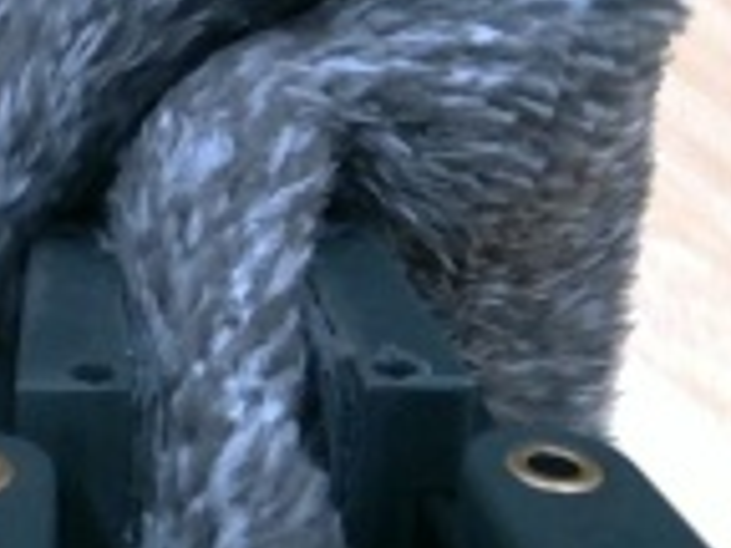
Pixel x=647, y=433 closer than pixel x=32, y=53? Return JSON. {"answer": false}
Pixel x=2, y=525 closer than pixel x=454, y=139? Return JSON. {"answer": true}
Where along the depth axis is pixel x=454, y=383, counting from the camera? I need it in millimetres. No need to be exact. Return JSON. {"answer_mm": 78}
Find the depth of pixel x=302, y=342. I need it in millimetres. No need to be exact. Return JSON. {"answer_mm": 84}
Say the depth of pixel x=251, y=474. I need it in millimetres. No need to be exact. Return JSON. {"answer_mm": 78}
